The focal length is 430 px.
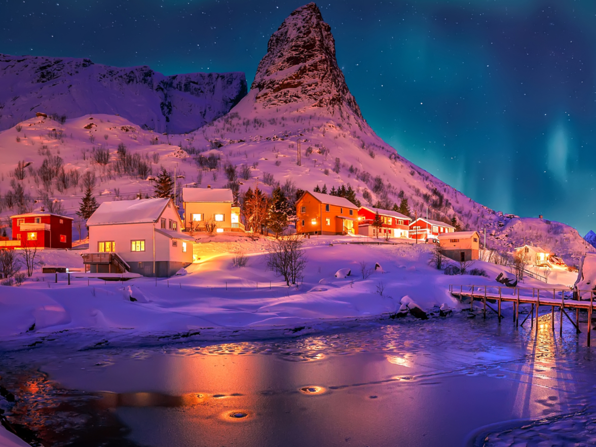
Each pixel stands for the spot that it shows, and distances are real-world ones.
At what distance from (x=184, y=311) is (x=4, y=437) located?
21819 mm

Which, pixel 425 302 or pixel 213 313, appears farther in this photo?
pixel 425 302

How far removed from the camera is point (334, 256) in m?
57.6

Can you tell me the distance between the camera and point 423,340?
26.5m

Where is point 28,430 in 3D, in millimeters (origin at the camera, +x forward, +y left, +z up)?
(11217, 7259, -5588)

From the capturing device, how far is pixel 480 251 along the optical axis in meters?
74.6

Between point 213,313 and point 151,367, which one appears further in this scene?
point 213,313

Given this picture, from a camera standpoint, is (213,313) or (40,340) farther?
(213,313)

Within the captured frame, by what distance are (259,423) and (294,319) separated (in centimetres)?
1888

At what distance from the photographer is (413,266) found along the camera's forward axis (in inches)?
2274

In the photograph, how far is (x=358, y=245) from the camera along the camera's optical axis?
63.8m

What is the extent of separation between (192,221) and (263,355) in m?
55.0

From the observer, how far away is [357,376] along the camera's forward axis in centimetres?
1797

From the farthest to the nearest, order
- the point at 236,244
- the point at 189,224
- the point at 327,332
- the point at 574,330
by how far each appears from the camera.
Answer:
the point at 189,224
the point at 236,244
the point at 574,330
the point at 327,332

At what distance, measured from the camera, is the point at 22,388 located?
15.3 metres

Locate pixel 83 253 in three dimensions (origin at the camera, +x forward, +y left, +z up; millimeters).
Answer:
(50035, 25298, -3560)

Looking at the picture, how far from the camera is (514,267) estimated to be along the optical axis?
7162 centimetres

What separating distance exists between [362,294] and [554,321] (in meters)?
17.1

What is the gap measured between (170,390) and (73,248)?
181ft

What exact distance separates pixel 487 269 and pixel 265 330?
1690 inches

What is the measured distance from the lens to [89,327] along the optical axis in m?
26.5

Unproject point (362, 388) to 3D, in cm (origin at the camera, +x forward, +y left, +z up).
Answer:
(1607, -240, -621)

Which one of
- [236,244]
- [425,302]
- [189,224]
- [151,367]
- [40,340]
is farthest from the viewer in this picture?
[189,224]
